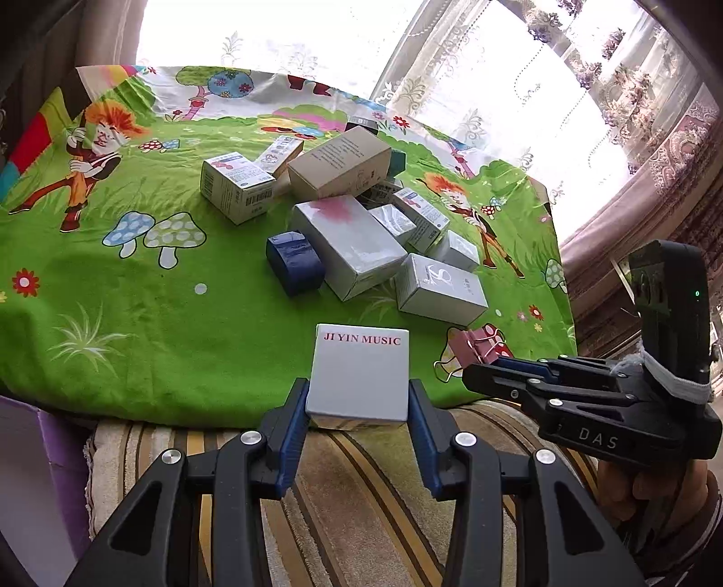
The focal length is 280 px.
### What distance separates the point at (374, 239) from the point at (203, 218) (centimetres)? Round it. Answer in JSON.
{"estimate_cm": 16}

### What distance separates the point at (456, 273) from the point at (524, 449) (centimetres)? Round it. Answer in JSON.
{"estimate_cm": 17}

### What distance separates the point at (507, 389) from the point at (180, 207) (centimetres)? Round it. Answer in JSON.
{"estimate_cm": 30}

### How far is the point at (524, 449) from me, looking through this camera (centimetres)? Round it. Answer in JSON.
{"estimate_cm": 16}

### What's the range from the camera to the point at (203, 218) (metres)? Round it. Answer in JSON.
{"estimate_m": 0.22}

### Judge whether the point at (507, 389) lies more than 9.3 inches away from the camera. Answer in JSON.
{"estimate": false}

